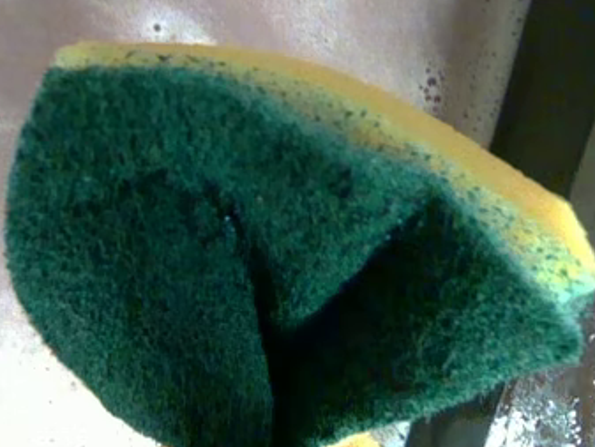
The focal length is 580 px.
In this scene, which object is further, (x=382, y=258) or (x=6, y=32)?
(x=6, y=32)

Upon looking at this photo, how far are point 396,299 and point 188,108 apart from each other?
3.3 cm

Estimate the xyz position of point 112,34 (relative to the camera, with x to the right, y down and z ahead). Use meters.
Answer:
(-0.049, -0.050, 0.148)

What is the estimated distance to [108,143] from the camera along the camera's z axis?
6.5cm

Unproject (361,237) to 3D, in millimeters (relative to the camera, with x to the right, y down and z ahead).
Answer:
(7, 2, 68)

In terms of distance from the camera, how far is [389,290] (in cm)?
6.9

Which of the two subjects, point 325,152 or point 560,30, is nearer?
point 325,152

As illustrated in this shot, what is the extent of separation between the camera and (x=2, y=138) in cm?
15.1

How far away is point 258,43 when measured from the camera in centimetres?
15.3

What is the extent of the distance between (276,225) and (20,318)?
130 mm

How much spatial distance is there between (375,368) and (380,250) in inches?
0.56

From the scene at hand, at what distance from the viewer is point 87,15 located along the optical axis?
0.146m

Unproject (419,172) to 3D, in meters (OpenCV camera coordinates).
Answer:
(0.014, -0.006, 0.066)

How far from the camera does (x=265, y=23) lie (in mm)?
152

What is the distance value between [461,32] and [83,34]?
10.1 centimetres

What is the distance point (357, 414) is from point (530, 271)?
2.6cm

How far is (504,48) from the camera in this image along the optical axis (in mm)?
162

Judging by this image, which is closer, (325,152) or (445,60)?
(325,152)

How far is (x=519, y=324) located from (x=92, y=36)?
0.128 m

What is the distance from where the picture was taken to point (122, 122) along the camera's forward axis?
6.4 cm

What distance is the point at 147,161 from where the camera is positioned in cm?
6.6
